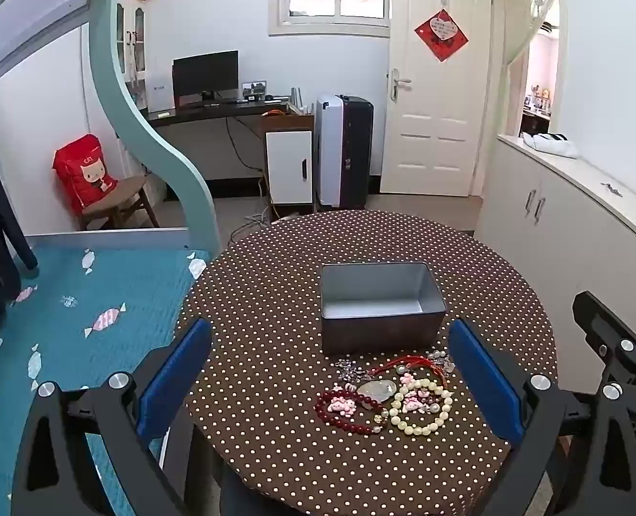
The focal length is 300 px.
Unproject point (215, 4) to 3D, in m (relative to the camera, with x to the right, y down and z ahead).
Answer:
(-0.785, -1.828, 1.463)

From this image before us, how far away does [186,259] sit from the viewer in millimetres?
926

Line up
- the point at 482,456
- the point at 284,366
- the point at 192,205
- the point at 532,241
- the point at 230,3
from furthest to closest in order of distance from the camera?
the point at 230,3
the point at 532,241
the point at 192,205
the point at 284,366
the point at 482,456

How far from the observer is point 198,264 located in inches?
35.81

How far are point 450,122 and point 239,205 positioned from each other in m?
1.804

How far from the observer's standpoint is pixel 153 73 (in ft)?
5.544

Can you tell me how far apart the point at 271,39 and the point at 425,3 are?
117.6cm

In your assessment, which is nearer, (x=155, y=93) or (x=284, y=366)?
(x=284, y=366)

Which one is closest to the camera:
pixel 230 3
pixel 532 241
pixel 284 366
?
pixel 284 366

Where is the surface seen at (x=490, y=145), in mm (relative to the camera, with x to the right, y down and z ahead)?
(1462, -936, 2066)

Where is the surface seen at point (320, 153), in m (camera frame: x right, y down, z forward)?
(0.016, -0.660, 1.800)

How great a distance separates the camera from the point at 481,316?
383 mm

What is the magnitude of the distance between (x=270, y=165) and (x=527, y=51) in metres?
2.396

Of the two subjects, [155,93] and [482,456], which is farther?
[155,93]

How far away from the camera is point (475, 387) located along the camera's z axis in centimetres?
8.3

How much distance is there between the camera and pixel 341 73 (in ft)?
6.120

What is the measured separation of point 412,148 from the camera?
212.6 cm

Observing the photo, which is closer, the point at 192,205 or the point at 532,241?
the point at 192,205

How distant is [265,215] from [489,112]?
197.7cm

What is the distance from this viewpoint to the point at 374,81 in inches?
74.63

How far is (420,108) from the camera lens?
1929 mm

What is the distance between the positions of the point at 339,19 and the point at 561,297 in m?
2.288

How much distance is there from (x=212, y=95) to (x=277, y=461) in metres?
2.266
